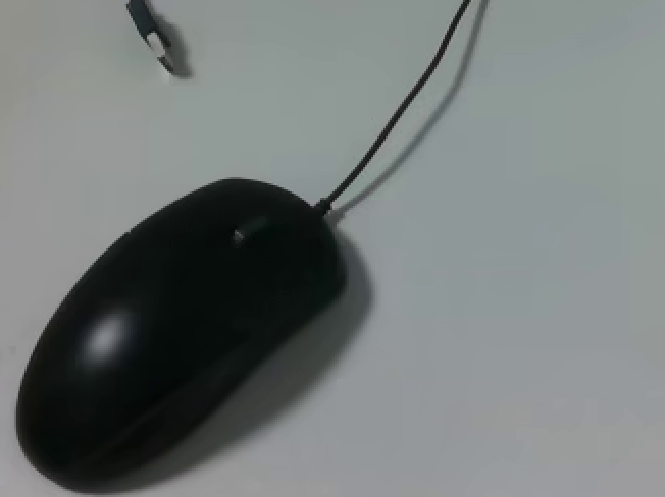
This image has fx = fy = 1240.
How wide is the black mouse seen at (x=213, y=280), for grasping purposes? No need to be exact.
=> Around 0.06 m.
